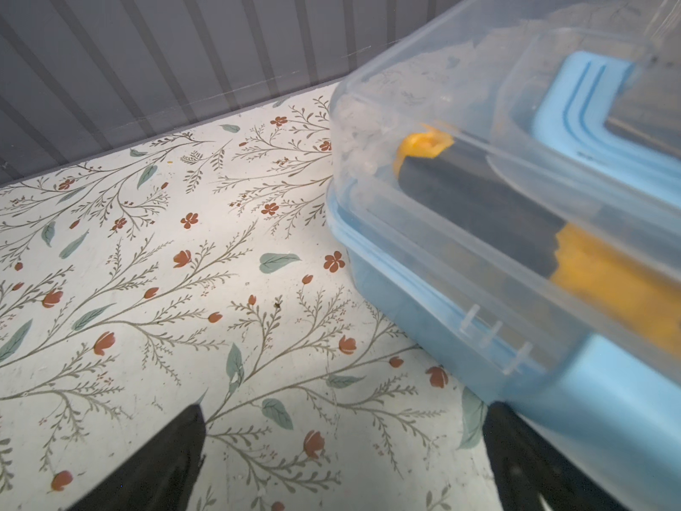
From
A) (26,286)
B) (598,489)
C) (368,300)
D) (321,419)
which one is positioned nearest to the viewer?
(598,489)

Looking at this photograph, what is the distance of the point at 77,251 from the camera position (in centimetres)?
26.0

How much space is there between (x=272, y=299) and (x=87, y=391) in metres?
0.13

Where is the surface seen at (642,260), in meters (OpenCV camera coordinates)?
(0.075, 0.001, 0.070)

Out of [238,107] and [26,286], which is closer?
[26,286]

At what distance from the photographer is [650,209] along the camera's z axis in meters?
0.06

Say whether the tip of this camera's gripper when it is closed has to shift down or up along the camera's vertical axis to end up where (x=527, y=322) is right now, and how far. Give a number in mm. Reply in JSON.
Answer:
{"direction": "up", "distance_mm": 31}

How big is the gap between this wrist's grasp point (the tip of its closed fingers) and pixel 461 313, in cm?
5.6

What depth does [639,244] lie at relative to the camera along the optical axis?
68mm

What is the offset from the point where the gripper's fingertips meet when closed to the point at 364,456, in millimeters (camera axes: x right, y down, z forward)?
(12, 48, 56)

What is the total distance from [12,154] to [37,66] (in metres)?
0.12

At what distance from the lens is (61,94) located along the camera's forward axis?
326mm

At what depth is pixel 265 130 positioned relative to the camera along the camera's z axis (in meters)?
0.32

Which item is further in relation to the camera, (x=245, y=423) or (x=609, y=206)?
(x=245, y=423)

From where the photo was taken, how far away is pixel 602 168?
0.237ft

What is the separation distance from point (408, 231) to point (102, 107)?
1.372 ft

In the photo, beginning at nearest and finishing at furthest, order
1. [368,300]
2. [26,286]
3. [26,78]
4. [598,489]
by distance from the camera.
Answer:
[598,489] → [368,300] → [26,286] → [26,78]

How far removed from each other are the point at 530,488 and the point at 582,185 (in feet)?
0.25

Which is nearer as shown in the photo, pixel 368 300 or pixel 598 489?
pixel 598 489

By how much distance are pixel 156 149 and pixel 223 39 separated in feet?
0.47

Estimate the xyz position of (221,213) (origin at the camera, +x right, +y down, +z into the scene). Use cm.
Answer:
(-10.7, -3.5, 26.1)

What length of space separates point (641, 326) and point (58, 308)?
1.113 ft

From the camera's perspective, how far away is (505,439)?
8.3 centimetres

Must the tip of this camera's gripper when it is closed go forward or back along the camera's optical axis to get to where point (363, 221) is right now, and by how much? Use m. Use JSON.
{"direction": "forward", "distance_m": 0.036}

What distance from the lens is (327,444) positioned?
15.6 cm

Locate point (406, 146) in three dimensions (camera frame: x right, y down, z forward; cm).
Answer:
(2.7, -4.1, 11.5)

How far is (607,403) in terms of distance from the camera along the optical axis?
6.4 cm
